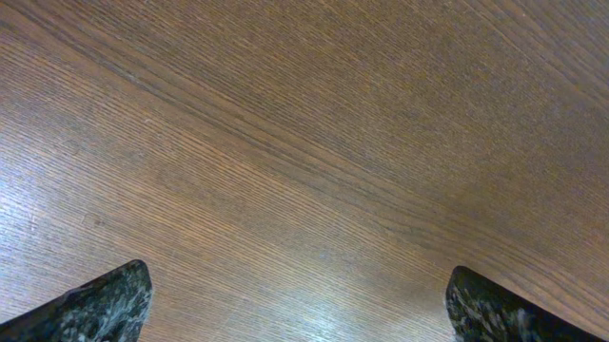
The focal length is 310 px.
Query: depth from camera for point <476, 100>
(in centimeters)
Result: Maybe 23.8 cm.
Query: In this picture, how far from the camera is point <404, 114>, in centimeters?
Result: I'd estimate 23.1 cm.
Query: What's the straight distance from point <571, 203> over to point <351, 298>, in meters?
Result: About 0.215 m apart.
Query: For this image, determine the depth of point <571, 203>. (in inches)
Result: Roughly 10.8 in.
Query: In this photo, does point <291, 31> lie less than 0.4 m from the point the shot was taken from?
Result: Yes.
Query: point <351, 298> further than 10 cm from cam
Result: Yes.
